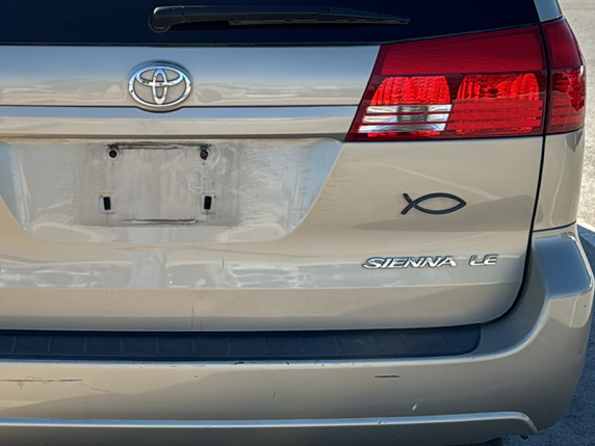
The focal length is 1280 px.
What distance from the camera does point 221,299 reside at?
271 centimetres

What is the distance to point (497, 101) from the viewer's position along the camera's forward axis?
2.77 metres

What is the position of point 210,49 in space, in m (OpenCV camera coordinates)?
(-0.18, -0.35, 2.59)

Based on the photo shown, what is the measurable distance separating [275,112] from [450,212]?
1.47ft

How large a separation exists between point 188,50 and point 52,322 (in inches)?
25.4

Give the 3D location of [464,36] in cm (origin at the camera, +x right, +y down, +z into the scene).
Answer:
(35, -40, 274)

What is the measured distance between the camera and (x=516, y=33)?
279 centimetres

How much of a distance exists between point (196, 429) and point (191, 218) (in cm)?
44

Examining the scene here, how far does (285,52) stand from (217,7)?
17cm

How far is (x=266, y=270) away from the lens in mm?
2705

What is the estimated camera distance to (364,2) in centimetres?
272

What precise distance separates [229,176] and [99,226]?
0.95 ft

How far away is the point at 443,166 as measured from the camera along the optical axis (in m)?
2.74

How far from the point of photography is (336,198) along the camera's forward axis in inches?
106

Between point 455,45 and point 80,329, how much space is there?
0.99 meters

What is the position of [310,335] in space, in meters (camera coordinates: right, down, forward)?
(0.03, 0.24, 2.78)

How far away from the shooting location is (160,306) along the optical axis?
8.84 feet

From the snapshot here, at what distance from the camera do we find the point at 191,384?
2.67 metres
